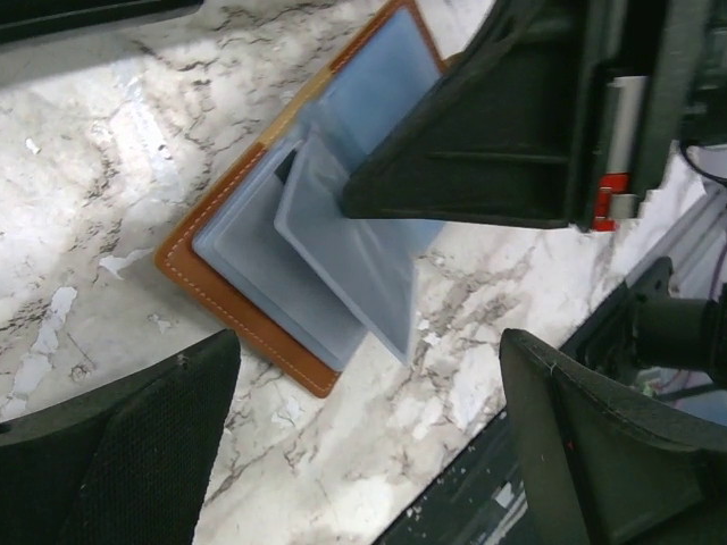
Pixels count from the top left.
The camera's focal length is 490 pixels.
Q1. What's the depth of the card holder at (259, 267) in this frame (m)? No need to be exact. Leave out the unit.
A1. 0.18

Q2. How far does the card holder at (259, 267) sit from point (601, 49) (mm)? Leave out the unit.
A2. 129

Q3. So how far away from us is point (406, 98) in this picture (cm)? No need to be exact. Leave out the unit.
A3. 22

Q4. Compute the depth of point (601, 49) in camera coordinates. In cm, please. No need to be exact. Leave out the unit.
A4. 14

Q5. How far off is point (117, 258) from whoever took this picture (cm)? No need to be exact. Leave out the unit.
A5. 18

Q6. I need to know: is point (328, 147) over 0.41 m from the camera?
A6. No.

